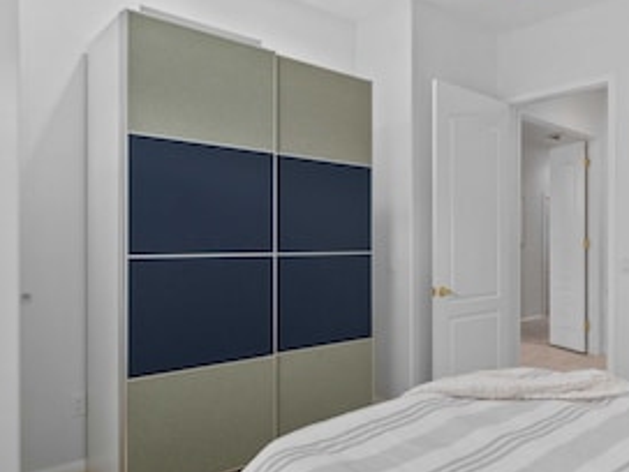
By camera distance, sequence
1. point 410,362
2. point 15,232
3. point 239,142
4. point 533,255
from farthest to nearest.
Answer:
point 533,255
point 410,362
point 239,142
point 15,232

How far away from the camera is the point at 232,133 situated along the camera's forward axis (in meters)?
3.03

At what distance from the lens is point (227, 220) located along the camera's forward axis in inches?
118

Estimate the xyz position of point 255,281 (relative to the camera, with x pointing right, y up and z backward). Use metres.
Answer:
(-0.26, -0.25, -3.06)

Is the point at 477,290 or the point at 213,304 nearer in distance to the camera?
the point at 213,304

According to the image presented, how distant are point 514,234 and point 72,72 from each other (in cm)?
287

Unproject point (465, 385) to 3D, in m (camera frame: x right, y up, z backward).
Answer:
(0.56, -0.55, -1.96)

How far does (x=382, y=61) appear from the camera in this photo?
403cm

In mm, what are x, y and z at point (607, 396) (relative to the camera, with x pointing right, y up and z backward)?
(1054, -581, -1807)

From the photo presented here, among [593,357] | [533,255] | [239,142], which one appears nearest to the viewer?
[239,142]

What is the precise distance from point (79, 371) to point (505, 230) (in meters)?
2.74

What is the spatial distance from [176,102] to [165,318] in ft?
3.29

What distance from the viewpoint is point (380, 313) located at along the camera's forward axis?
3.92m

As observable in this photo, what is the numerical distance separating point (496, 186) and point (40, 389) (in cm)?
293

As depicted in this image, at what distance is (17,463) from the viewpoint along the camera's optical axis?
2.50 meters

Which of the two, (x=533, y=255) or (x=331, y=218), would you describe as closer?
(x=331, y=218)

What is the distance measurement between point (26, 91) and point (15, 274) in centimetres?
107

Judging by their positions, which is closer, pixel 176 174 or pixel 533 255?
pixel 176 174

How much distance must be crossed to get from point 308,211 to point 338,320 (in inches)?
26.2

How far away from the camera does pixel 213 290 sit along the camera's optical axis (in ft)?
9.67

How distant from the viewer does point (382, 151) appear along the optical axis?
398 centimetres

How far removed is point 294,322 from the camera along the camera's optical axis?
3194 mm

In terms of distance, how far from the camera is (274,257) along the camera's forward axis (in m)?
3.13
